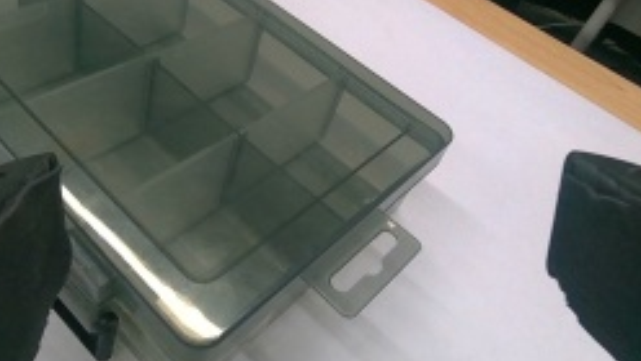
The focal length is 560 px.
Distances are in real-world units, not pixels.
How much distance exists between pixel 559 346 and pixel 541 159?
0.357ft

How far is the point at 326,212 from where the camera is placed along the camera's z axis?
17.5 cm

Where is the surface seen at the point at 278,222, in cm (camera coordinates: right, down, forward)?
(-1.3, 1.2, 16.7)

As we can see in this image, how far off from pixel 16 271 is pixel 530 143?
0.282 meters

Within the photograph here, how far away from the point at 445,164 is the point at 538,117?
8.4cm

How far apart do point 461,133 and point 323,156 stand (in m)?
0.125

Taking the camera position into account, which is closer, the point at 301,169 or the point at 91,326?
the point at 91,326

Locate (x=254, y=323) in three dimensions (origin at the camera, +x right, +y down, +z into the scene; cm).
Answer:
(-1.8, 3.8, 15.1)

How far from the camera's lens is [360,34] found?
333 millimetres

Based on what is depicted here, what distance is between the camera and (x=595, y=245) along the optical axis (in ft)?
0.289

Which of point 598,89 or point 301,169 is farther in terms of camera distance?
point 598,89

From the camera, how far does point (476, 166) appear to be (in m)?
0.283

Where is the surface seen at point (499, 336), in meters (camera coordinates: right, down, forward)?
(0.066, 0.058, 0.221)

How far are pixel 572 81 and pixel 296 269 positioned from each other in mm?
321

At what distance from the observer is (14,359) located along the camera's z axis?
0.072m

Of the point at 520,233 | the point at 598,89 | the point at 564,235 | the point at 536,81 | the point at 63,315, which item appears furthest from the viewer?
the point at 598,89

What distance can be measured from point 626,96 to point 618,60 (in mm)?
1662

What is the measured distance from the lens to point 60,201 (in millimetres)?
86

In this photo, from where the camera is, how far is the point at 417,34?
35.1 centimetres

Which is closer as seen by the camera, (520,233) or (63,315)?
(63,315)

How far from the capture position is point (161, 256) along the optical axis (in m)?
0.146

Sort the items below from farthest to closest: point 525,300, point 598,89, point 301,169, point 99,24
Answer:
point 598,89
point 525,300
point 99,24
point 301,169

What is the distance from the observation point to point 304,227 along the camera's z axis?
0.552ft
